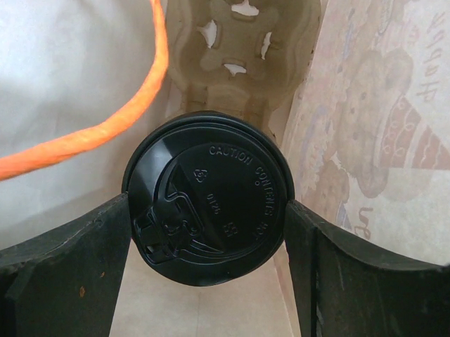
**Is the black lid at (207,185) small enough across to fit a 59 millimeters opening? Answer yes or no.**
no

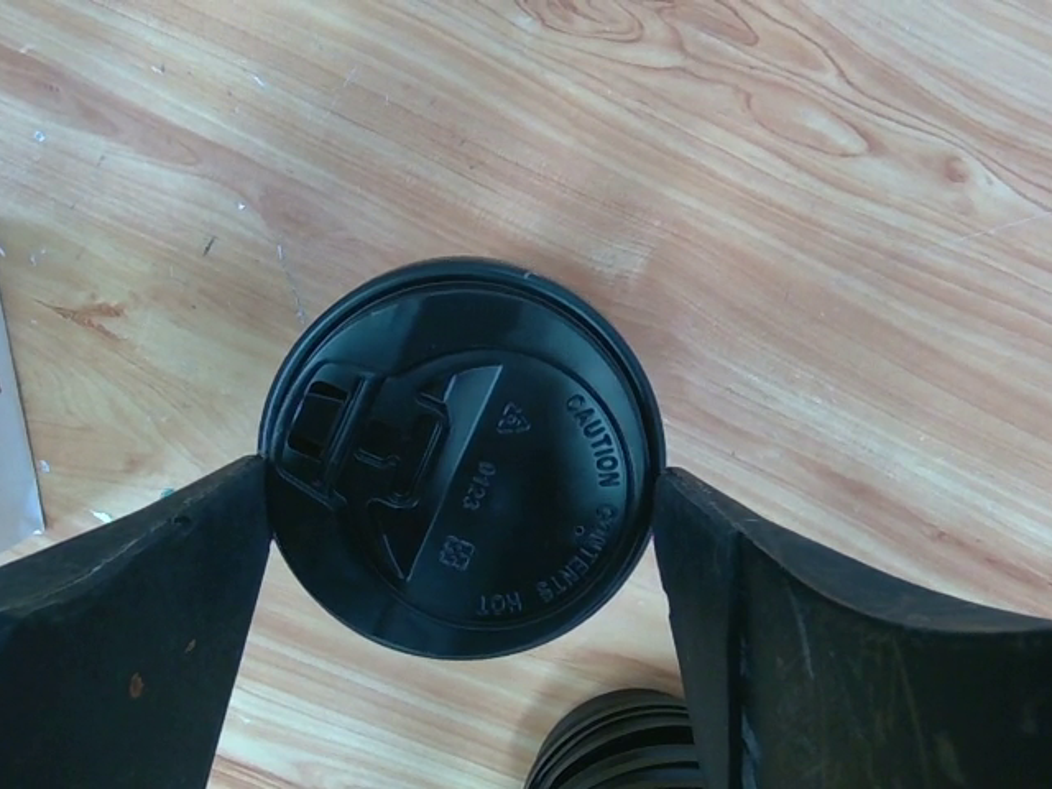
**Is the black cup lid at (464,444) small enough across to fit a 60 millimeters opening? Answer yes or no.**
no

